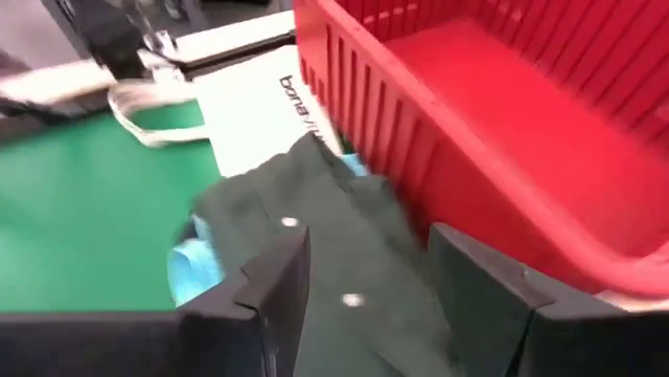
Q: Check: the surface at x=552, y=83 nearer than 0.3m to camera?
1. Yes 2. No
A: 2
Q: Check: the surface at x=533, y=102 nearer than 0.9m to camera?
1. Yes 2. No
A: 1
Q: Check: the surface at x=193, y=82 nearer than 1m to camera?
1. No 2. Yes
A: 2
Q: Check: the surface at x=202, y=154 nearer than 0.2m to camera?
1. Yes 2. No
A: 2
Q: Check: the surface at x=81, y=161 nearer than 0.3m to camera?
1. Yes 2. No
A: 2
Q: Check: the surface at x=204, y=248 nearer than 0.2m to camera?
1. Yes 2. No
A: 2
